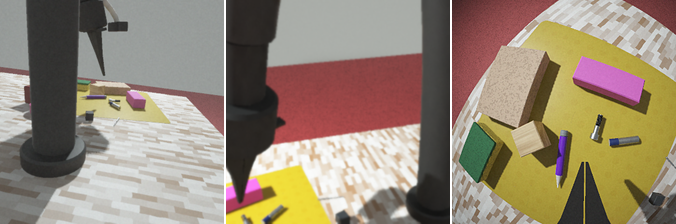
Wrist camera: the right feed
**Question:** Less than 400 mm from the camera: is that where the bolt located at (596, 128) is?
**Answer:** Yes

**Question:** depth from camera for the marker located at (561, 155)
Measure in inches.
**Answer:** 7.2 in.

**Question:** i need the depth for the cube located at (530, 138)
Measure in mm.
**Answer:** That's 166 mm.

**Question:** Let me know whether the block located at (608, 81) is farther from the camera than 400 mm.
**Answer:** No

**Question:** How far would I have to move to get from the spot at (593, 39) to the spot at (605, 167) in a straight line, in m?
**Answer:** Best guess: 0.208 m.

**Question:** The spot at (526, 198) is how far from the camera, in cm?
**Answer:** Approximately 19.3 cm.

